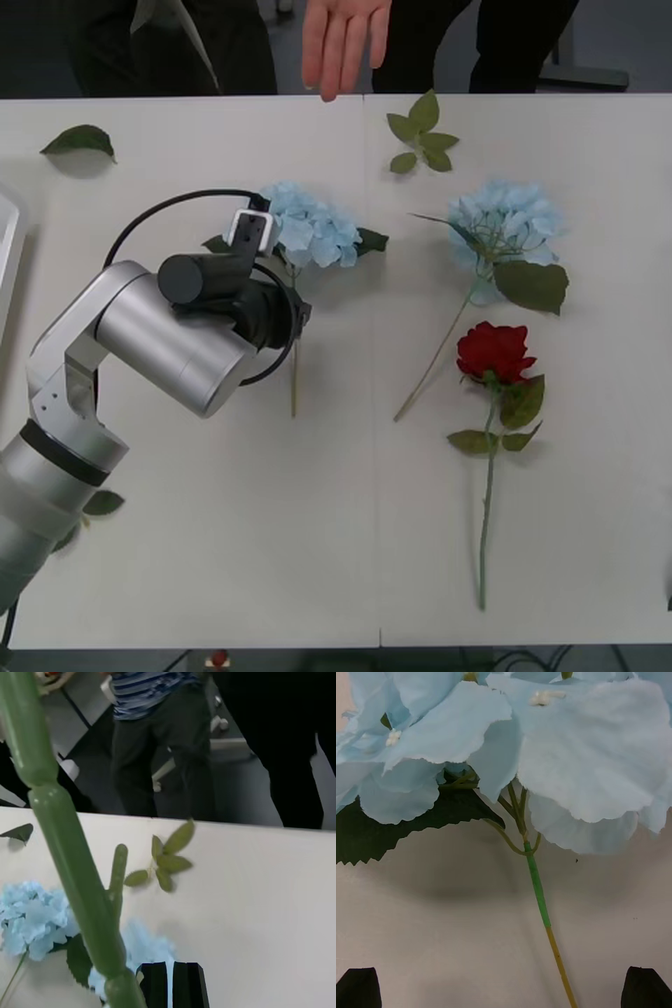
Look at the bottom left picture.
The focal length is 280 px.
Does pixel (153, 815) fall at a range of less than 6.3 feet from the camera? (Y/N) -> Y
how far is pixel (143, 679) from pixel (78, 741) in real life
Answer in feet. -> 6.4
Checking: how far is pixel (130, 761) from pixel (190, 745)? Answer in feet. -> 1.0
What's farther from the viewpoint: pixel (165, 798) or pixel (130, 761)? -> pixel (165, 798)
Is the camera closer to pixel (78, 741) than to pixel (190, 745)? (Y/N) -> N
